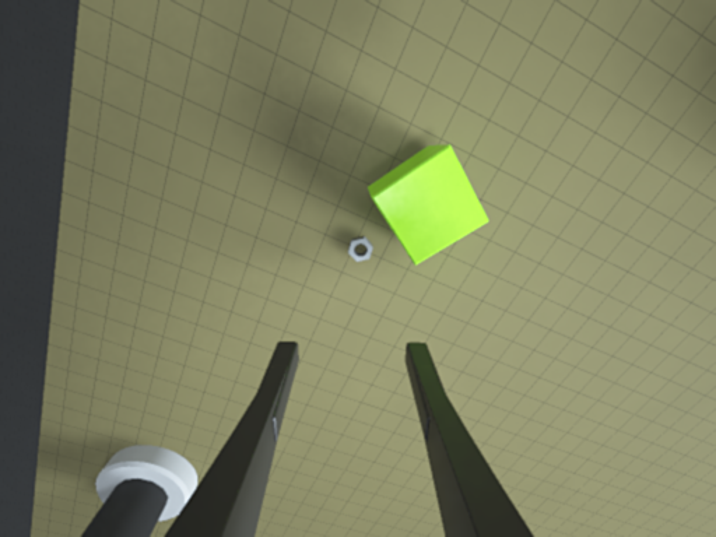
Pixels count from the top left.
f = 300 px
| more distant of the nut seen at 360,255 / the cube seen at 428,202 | nut |
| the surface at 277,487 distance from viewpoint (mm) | 329 |
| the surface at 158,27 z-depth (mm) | 177 |
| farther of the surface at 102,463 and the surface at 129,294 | surface at 102,463 |
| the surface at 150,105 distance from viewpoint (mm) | 192 |
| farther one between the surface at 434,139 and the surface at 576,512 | surface at 576,512 |
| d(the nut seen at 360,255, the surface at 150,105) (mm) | 167 |
